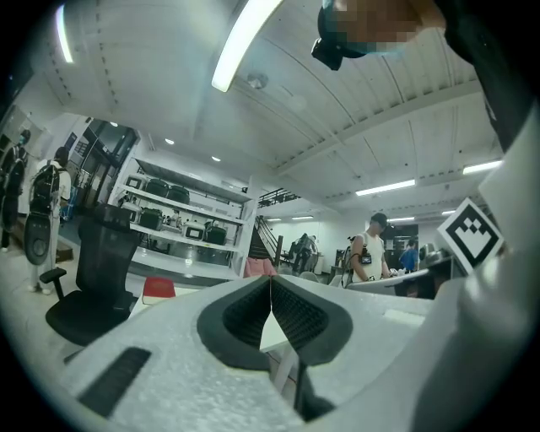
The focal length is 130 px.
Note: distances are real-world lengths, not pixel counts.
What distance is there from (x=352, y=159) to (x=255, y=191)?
2.064 meters

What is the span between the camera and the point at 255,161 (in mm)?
2722

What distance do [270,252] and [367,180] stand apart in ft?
15.775

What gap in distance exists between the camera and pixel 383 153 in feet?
5.396

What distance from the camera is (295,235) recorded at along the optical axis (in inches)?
240.77

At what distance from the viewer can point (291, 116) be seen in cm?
154.8

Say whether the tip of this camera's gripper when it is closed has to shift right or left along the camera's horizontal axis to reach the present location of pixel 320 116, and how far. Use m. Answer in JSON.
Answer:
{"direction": "right", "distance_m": 0.688}

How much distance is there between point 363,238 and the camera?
54.34 inches

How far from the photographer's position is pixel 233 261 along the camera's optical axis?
2.223 meters

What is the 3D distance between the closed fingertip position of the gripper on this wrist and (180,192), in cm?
192.2

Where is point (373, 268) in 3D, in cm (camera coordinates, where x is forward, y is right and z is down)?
(123.4, 126.0, 67.7)

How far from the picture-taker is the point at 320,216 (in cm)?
540.7

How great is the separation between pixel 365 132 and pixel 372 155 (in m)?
0.752

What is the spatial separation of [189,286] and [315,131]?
3244 mm

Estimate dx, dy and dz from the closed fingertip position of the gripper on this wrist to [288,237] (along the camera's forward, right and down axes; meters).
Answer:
(6.306, 0.959, 1.181)

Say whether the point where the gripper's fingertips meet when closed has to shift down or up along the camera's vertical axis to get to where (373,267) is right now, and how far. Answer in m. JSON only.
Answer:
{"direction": "down", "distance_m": 0.613}

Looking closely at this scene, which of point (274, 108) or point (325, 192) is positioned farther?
point (325, 192)

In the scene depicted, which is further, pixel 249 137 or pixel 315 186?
pixel 315 186

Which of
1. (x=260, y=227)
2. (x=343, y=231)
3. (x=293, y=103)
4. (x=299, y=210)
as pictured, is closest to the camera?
(x=293, y=103)

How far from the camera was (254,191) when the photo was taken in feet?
8.894

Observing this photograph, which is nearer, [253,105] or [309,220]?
[253,105]

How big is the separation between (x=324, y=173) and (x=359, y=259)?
2.090m

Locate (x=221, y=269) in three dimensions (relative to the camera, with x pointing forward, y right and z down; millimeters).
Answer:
(1946, -808, 936)

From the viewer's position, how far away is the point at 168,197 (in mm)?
1442

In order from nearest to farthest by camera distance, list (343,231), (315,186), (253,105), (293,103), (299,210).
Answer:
1. (293,103)
2. (253,105)
3. (315,186)
4. (343,231)
5. (299,210)

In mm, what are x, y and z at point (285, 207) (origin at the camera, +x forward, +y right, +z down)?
(5854, 718, -256)

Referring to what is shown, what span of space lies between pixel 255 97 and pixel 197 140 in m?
1.424
